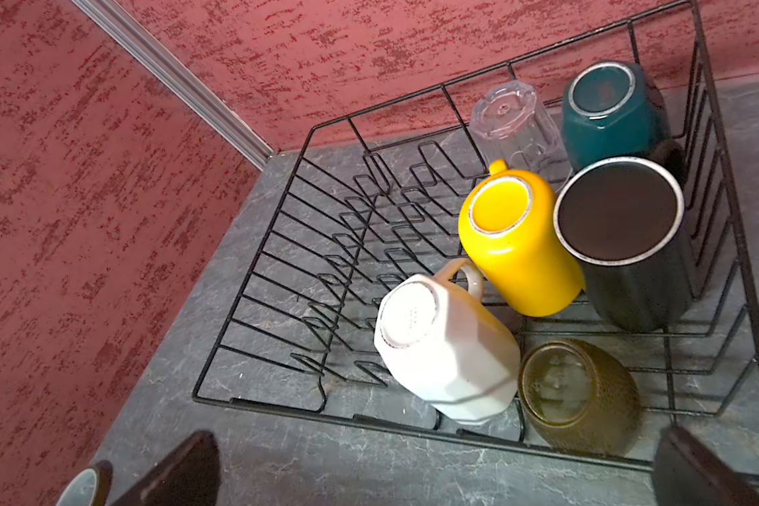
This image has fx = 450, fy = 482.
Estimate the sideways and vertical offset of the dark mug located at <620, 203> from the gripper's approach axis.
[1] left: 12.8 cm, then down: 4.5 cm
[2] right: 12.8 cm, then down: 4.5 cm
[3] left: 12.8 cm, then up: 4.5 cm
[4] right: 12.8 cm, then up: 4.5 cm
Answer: 2
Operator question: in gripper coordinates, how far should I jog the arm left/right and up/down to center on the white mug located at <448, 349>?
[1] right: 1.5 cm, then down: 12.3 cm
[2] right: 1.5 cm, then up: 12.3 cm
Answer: 1
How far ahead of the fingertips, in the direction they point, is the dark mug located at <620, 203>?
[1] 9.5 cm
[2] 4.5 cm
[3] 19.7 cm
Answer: 3
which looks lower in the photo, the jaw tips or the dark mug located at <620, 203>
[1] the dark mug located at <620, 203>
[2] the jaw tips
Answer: 2
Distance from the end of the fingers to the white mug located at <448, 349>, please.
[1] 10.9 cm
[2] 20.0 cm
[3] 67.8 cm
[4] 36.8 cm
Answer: 2
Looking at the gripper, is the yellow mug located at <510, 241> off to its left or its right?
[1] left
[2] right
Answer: 2
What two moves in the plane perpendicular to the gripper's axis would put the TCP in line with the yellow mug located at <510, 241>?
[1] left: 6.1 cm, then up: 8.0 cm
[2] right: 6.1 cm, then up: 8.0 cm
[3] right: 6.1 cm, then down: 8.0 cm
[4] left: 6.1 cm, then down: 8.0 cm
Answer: 3
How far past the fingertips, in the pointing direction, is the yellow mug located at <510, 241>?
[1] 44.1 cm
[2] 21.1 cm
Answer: 2
